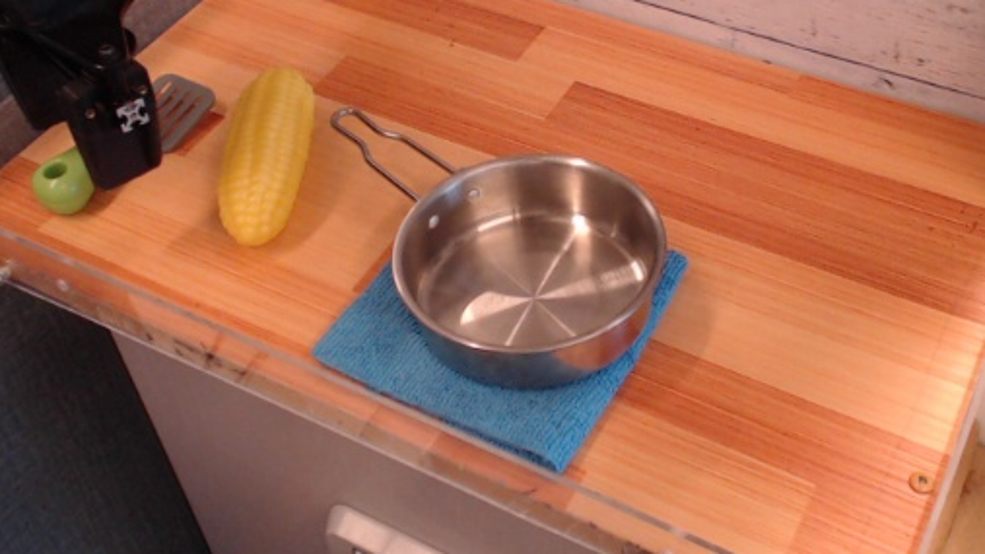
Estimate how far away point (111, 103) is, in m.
0.41
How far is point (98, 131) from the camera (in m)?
0.41
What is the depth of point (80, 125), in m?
0.41
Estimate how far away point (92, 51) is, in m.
0.40
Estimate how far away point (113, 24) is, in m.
0.41
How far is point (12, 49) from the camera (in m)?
0.45
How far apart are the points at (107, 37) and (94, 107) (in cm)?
2.5
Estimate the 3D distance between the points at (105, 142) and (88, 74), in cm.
3.3
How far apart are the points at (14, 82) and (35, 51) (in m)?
0.02
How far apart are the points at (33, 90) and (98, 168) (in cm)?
6.3
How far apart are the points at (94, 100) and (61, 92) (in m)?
0.01
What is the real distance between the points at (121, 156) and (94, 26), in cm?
5.3
